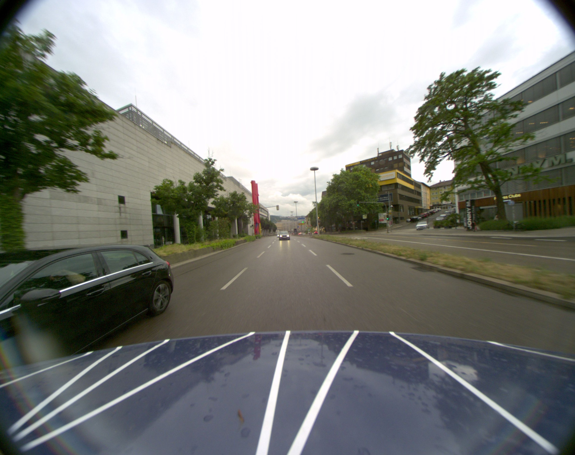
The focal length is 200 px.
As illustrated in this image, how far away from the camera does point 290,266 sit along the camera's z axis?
29.1ft

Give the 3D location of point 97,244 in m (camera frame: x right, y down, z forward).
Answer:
(-14.45, 1.10, 15.30)

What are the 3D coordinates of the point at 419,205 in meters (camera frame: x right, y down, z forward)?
(51.31, -9.34, 78.94)

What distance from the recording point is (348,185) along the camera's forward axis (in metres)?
54.1

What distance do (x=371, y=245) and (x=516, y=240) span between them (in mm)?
10555

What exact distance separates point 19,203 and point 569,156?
133 feet

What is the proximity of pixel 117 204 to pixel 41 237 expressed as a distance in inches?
235

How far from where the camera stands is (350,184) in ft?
177

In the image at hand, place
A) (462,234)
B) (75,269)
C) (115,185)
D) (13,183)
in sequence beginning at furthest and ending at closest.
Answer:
(462,234), (115,185), (13,183), (75,269)

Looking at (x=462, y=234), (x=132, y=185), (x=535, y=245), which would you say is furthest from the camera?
(x=462, y=234)

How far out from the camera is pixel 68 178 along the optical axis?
8269 mm

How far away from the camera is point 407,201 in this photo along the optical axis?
7046 centimetres

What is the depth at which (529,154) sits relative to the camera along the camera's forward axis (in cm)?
2379

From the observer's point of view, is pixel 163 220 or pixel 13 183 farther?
pixel 163 220

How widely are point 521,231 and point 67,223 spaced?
35.9m

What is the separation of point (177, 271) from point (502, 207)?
1223 inches

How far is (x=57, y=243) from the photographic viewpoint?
1266cm

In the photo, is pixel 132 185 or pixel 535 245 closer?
pixel 535 245

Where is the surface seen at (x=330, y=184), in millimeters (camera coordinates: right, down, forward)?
(12172, -12974, 58377)

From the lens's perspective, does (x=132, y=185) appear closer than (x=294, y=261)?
No

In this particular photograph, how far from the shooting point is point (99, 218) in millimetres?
15577

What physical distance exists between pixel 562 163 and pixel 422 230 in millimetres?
16087

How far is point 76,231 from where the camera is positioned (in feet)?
45.5
